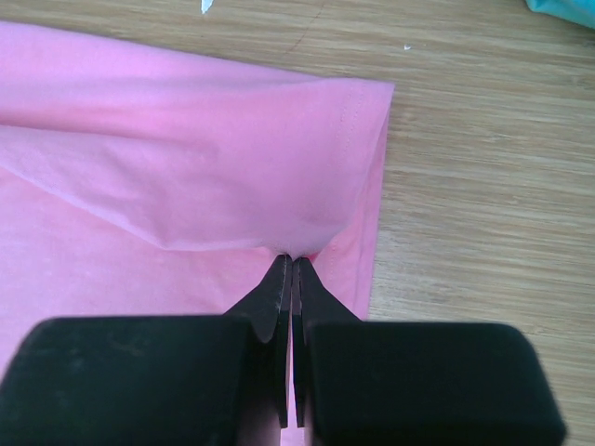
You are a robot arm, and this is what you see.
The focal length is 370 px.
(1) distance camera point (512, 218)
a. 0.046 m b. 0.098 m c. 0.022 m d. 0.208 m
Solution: d. 0.208 m
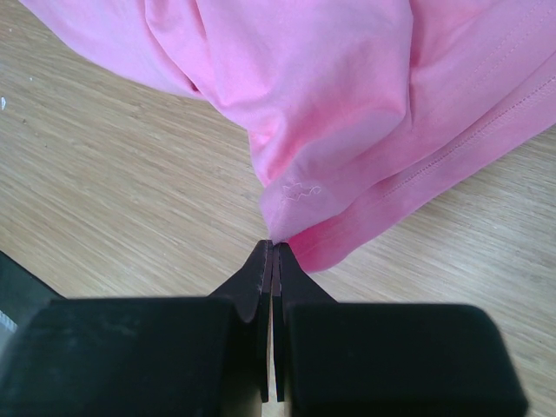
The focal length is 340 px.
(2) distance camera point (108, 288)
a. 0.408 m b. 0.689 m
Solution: a. 0.408 m
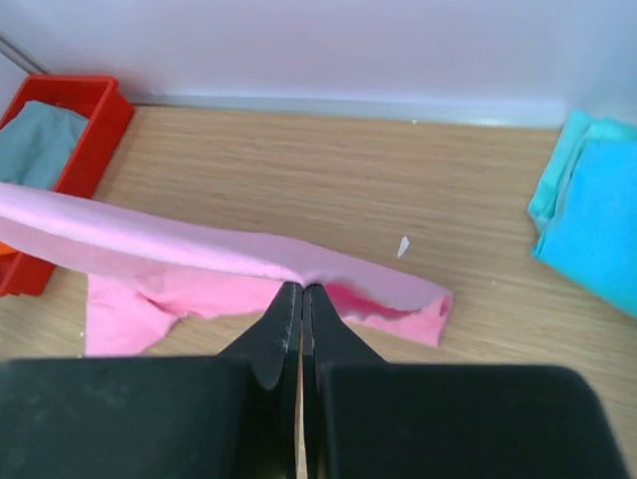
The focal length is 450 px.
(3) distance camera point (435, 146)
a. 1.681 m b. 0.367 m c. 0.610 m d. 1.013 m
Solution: c. 0.610 m
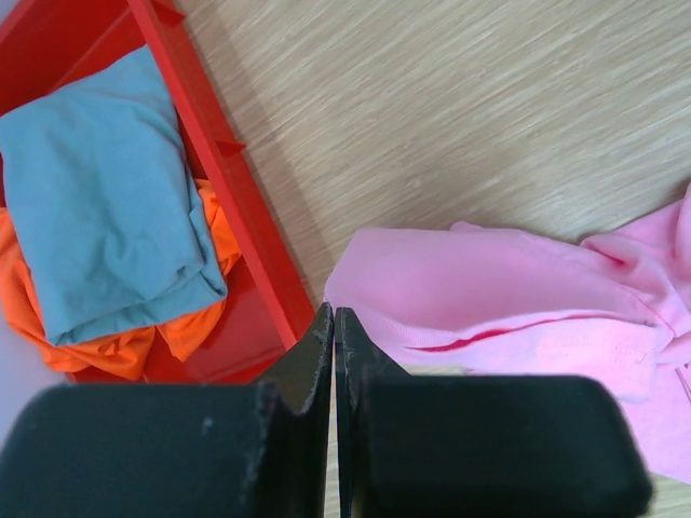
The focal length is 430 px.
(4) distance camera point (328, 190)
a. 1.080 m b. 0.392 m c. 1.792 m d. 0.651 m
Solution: b. 0.392 m
